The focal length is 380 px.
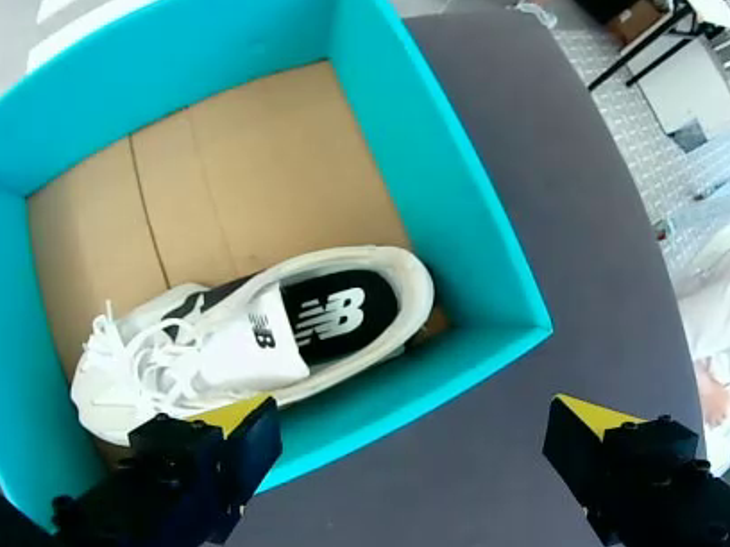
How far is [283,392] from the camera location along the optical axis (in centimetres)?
19.8

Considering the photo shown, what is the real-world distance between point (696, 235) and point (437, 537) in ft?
6.374

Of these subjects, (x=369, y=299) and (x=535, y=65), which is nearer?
(x=369, y=299)

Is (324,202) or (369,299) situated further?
(324,202)

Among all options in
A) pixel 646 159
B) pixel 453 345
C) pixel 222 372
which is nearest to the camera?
pixel 222 372

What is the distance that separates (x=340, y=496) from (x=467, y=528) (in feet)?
0.438

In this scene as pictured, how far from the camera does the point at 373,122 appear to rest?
0.971ft

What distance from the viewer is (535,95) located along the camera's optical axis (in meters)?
0.378

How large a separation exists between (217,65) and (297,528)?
41.0 centimetres

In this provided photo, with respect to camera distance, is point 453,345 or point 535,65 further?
point 535,65

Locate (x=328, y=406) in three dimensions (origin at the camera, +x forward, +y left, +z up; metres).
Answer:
(0.236, 0.026, -0.087)

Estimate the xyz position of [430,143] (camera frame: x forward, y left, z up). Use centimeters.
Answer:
(22.4, -4.0, 8.1)

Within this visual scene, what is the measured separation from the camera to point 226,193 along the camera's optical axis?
12.00 inches

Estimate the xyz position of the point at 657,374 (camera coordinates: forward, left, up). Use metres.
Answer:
(0.358, -0.364, -0.133)

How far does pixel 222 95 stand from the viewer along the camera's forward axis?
0.312 metres

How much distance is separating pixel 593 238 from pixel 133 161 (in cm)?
48.2

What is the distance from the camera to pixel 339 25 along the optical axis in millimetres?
270

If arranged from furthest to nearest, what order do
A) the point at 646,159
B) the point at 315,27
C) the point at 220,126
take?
1. the point at 646,159
2. the point at 220,126
3. the point at 315,27

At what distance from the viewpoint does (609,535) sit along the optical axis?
5.8 centimetres

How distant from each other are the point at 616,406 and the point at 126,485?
0.450m

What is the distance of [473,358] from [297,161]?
222 mm

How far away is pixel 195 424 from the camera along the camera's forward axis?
0.082 metres

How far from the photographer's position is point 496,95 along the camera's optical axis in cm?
36.8
